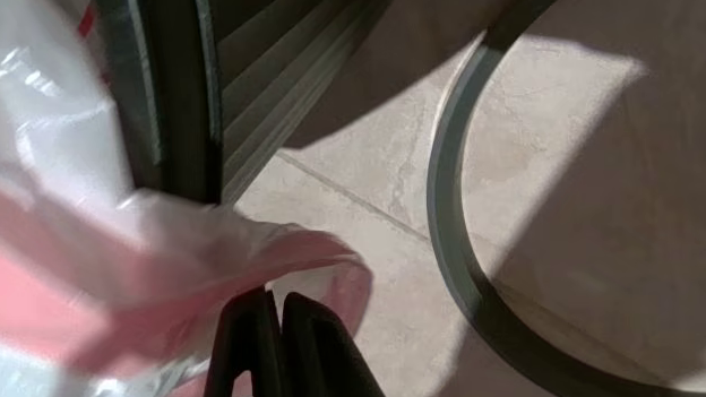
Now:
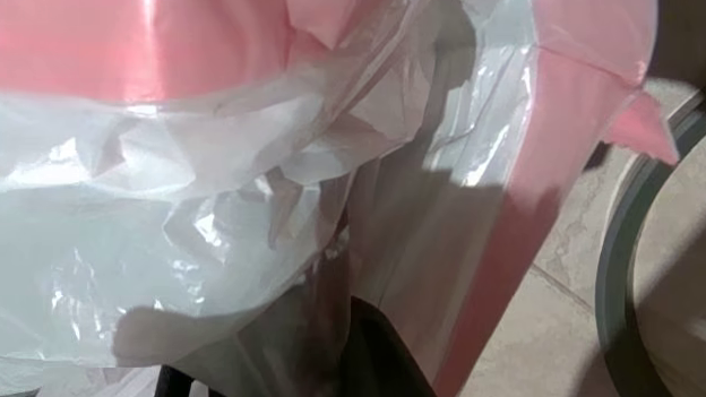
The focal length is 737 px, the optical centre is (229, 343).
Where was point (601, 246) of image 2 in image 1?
[427, 184]
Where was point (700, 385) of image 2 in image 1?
[536, 300]
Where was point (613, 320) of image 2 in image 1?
[452, 252]
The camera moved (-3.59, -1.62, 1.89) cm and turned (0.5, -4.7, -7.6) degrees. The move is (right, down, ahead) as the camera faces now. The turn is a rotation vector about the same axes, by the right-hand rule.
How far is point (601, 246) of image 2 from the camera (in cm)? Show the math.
In image 1: (427, 184)
Lens distortion: small
With the camera's turn undone = (427, 184) rotated by (-0.5, 4.7, 7.6) degrees = (512, 219)
Parallax in x = 512 − 601 = -89 px
Pixels from centre = 512 − 229 = 283 px
Depth = (focal length × move right − pixels from centre × move ahead) ÷ parallax = (737 × (-3.59) − 283 × 1.89) ÷ (-89) = (-2645.83 − 534.87) ÷ (-89) = -3180.7 ÷ (-89) = 35.7 cm
